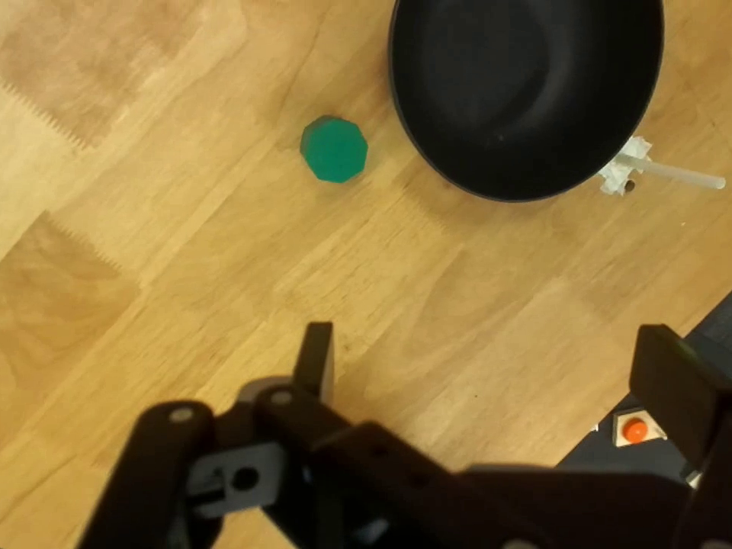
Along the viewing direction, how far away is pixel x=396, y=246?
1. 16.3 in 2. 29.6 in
1
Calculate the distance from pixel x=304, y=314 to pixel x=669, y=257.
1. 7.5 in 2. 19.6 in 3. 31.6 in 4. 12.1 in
4
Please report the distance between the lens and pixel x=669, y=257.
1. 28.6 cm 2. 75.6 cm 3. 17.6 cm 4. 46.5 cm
4
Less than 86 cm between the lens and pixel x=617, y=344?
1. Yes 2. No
1
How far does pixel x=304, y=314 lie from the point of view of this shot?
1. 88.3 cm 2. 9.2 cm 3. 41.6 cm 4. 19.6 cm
3
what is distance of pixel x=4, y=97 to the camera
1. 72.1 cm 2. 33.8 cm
2
